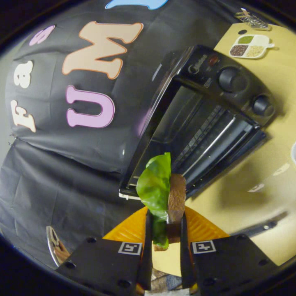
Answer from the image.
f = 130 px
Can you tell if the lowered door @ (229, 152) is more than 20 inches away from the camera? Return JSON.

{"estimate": false}

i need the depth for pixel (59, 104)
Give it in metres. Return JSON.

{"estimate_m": 0.632}

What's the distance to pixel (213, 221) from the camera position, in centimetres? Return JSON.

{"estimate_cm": 21.9}

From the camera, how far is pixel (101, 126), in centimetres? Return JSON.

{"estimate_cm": 76.4}

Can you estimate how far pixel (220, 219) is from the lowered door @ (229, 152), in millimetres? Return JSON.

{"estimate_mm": 158}

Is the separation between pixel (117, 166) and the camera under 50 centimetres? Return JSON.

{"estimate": false}

